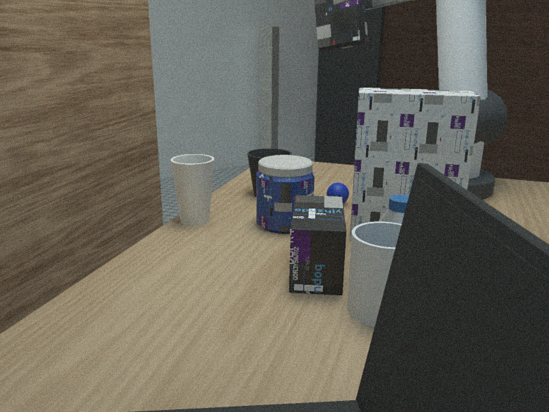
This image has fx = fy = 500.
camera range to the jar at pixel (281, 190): 72.7 cm
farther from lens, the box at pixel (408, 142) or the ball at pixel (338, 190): the ball
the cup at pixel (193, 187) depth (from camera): 75.5 cm
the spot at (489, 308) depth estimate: 23.3 cm
